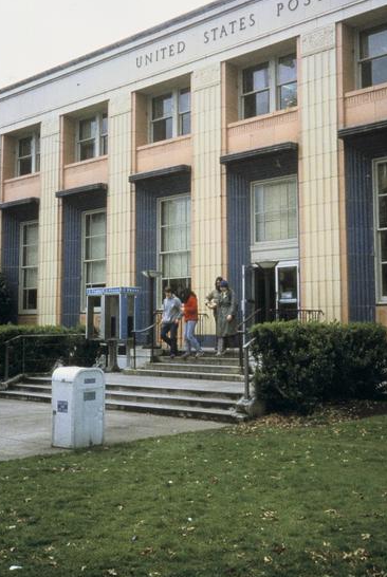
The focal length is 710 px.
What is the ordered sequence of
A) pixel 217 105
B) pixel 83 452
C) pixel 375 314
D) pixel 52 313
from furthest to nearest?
pixel 52 313 > pixel 217 105 > pixel 375 314 > pixel 83 452

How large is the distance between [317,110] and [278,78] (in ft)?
7.66

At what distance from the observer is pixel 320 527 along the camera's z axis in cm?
537

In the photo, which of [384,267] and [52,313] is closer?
[384,267]

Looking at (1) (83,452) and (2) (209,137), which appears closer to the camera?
(1) (83,452)

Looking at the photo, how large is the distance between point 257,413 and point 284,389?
2.08ft

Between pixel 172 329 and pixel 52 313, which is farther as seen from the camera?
pixel 52 313

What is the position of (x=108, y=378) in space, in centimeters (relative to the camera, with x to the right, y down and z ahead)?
(-197, 209, 1645)

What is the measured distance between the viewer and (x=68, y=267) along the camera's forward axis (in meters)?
24.5

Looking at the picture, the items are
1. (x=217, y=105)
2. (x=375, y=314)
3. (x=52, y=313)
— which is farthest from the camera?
(x=52, y=313)

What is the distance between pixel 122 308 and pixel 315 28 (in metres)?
9.33

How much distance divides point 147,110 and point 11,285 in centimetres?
852

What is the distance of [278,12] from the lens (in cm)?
1846

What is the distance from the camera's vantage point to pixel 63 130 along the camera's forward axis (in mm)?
24968

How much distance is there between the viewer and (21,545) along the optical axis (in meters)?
5.38

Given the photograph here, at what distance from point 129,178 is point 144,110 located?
2.40 metres

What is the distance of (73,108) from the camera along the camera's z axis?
80.1 feet

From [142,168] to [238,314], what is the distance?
20.5 feet

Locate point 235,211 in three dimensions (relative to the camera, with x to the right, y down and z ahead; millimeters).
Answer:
(1164, -2138, 19646)

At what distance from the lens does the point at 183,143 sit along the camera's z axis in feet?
69.5

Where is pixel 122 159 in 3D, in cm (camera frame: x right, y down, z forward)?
(-230, -417, 2272)

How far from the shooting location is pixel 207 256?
20025mm

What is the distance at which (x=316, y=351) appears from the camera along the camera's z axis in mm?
11822
